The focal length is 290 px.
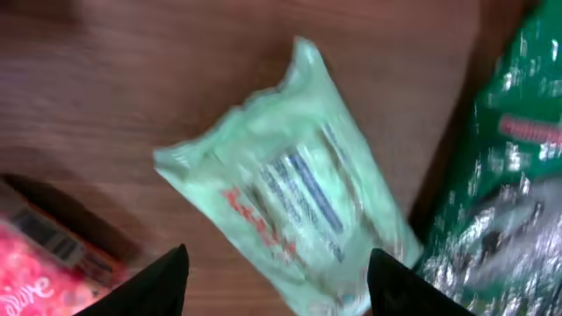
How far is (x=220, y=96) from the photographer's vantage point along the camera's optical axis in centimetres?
12.5

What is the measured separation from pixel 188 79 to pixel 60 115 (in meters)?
0.054

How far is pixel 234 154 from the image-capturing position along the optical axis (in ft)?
0.362

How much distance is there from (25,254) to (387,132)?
0.163m

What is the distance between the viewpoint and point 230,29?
116 millimetres

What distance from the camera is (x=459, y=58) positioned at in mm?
139

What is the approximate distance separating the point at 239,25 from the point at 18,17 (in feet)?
0.260

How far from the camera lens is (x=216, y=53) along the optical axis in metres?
0.118

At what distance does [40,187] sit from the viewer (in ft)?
0.407

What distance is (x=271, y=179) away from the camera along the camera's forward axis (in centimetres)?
11.5

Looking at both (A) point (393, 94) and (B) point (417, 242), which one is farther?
(B) point (417, 242)

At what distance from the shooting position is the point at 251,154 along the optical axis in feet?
0.364

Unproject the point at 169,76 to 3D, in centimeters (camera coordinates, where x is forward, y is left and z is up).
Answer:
(11.8, 4.5, 3.3)

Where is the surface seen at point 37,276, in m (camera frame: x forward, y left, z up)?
(0.107, 0.091, -0.046)

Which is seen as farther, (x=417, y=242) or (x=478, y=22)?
(x=417, y=242)

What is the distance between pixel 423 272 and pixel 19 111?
214 millimetres

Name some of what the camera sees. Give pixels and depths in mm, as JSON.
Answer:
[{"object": "mint-green flat packet", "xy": [290, 193], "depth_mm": 119}]
